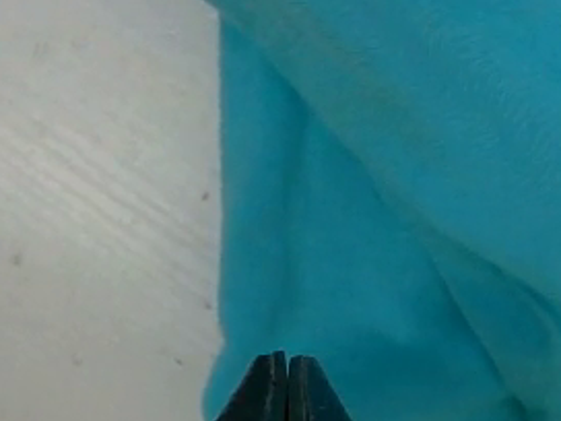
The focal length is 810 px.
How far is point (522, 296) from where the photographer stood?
0.171m

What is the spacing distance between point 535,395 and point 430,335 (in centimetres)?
2.7

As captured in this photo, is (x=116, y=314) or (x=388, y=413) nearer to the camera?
(x=388, y=413)

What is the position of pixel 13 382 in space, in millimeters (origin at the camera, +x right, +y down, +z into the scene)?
(-73, 47, 221)

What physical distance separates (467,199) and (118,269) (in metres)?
0.094

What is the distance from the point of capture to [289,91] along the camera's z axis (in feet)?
0.621

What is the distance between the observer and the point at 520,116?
0.161 meters

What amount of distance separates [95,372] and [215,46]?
0.299 feet

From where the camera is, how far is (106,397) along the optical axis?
21.6 centimetres

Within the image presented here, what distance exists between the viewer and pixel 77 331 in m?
0.214

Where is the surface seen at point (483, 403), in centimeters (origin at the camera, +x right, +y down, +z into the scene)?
(4.7, 4.5, 18.5)

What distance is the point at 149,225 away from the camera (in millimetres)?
205

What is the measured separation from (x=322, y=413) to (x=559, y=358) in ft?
0.272

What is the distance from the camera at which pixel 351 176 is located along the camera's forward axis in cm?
19.0

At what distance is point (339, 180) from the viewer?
191mm

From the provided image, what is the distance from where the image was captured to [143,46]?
198 mm

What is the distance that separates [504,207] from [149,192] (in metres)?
0.088

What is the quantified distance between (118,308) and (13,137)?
51 mm

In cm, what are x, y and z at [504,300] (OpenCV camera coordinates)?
(4.9, 2.0, 17.4)
